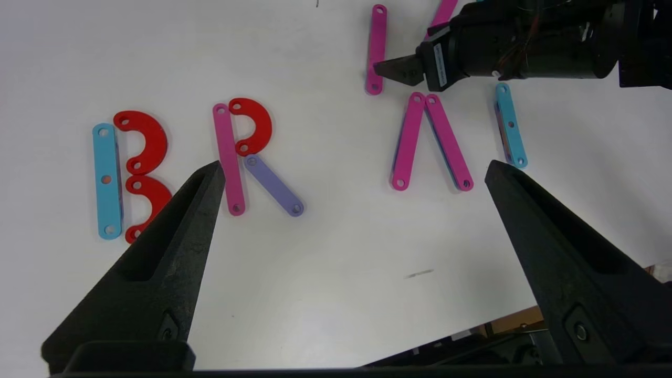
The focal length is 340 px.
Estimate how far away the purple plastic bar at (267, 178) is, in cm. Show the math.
True size ≈ 8.9 cm
Edge pixels: (247, 156), (301, 214)
Size in pixels = sqrt((301 - 247)^2 + (214 - 156)^2) = 79 px
Depth = focal length * true size / size in pixels = 340 * 8.9 / 79 = 38.3 cm
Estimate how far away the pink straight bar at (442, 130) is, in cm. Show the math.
True size ≈ 13.2 cm
Edge pixels: (428, 95), (467, 191)
Size in pixels = sqrt((467 - 428)^2 + (191 - 95)^2) = 104 px
Depth = focal length * true size / size in pixels = 340 * 13.2 / 104 = 43.2 cm
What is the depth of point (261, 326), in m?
0.34
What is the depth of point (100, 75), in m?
0.37
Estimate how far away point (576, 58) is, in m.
0.27
